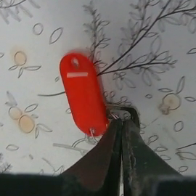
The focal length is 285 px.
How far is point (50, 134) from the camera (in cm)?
17.5
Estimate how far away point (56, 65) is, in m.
0.158
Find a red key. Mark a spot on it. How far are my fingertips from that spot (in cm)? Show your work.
Where the fingertips would meet: at (123, 125), depth: about 14.9 cm
Red key: at (83, 94), depth: about 15.0 cm
Forward = object depth - fingertip depth = 15.0 - 14.9 = 0.1 cm
Right of the fingertips: about -2.1 cm
Down from the fingertips: about -1.6 cm
Straight-line distance = sqrt(forward^2 + right^2 + down^2) = sqrt(0.1^2 + (-2.1)^2 + (-1.6)^2) = 2.6 cm
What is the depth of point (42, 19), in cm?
15.2
